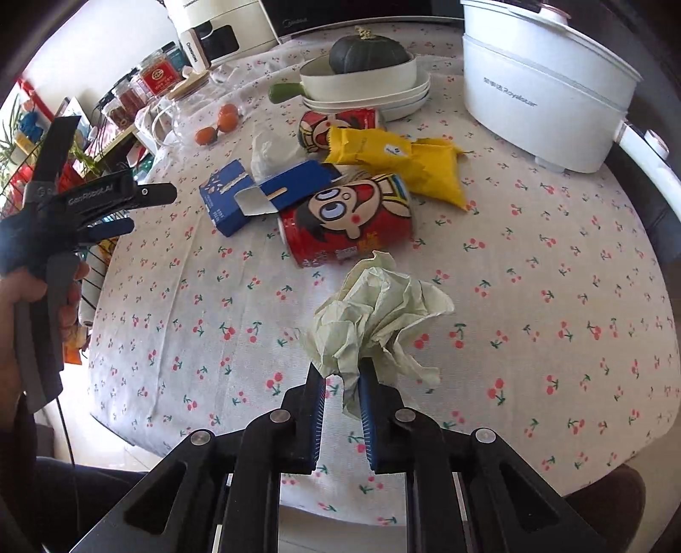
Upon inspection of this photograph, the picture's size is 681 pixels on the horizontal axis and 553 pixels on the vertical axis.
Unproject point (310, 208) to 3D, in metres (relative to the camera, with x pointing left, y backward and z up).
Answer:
(0.021, -0.159, 0.058)

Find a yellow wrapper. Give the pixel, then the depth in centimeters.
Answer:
(396,160), 17.8 centimeters

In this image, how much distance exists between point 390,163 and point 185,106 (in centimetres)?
52.4

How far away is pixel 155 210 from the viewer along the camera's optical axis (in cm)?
31.8

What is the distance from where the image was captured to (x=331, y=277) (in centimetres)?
19.6

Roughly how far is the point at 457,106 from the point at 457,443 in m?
0.386

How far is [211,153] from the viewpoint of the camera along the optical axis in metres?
0.339

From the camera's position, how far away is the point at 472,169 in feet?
0.703

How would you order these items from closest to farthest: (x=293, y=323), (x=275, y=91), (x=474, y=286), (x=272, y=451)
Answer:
(x=272, y=451) < (x=474, y=286) < (x=293, y=323) < (x=275, y=91)

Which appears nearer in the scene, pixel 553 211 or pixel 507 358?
pixel 507 358

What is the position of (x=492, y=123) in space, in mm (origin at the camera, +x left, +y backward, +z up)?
(-169, -210, 197)

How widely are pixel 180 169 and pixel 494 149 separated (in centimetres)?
47.1

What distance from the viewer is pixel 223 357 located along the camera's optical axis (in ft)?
0.648

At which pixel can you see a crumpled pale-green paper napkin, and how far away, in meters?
(374, 311), 0.114 meters

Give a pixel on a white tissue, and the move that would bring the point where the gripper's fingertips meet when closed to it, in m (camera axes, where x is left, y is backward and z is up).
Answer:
[265,152], offset (0.076, -0.090, 0.180)

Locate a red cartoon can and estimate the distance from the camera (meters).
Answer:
(347, 221), 0.157 meters

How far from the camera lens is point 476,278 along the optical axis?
0.171m

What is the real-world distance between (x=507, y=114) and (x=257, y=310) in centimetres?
31.6

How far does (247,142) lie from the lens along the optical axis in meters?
0.323

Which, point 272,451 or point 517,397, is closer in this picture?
point 272,451

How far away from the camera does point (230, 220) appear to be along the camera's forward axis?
0.234m
